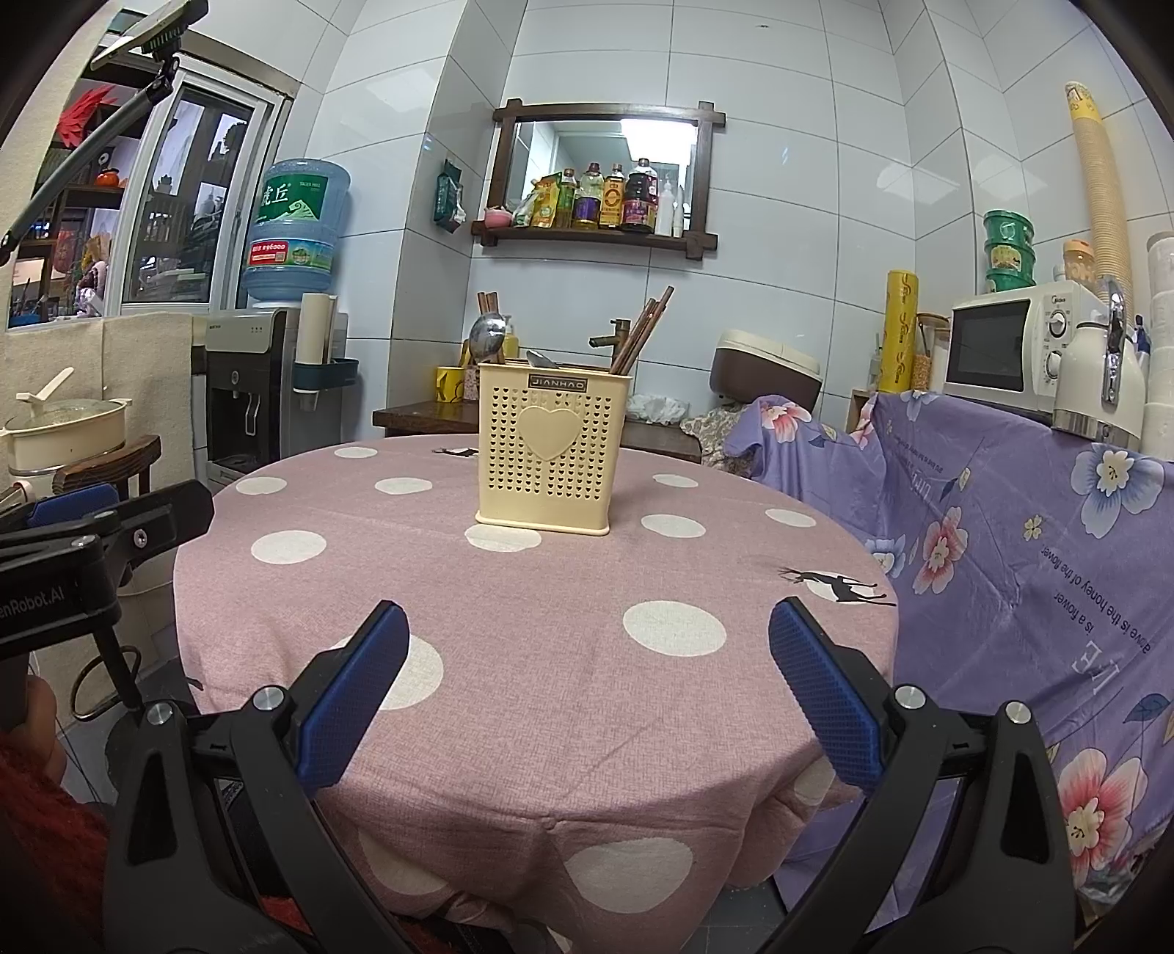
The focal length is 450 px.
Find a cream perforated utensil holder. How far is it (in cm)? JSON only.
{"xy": [552, 428], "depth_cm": 41.1}
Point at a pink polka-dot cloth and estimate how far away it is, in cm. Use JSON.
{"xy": [588, 746], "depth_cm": 18.3}
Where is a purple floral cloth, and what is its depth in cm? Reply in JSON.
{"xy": [968, 548], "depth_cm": 51.2}
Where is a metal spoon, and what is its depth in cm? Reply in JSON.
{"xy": [486, 336], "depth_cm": 40.4}
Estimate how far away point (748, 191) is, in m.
1.152
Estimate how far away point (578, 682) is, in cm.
22.9
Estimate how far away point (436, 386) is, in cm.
131.2
